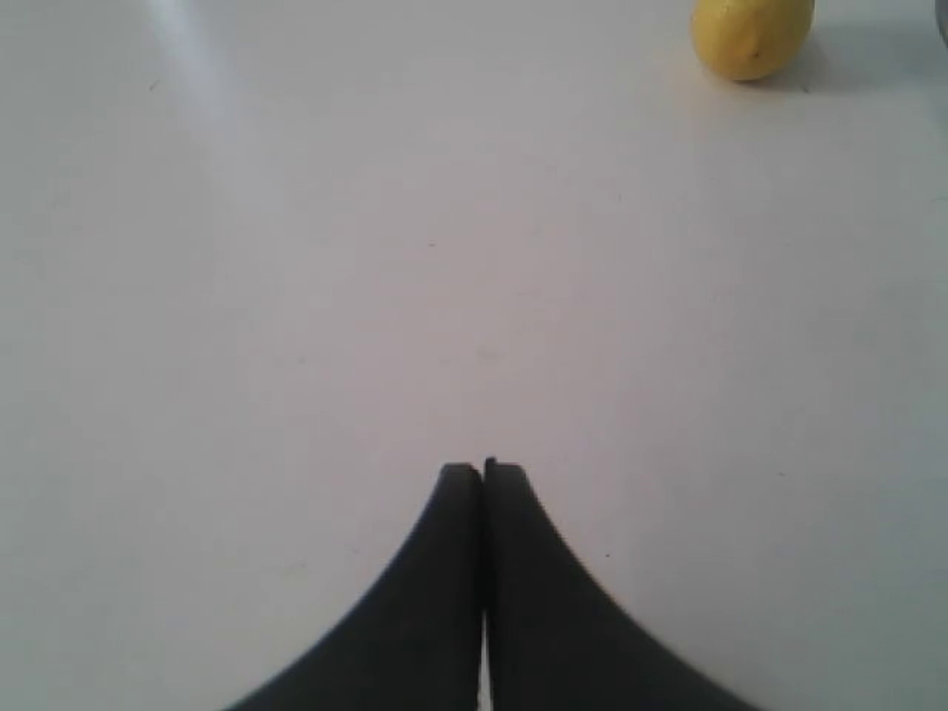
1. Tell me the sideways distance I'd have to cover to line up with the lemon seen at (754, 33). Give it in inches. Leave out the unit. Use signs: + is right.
+5.1
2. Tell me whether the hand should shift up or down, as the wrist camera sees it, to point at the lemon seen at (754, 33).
up
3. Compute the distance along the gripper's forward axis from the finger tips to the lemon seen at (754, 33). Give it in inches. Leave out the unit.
10.4
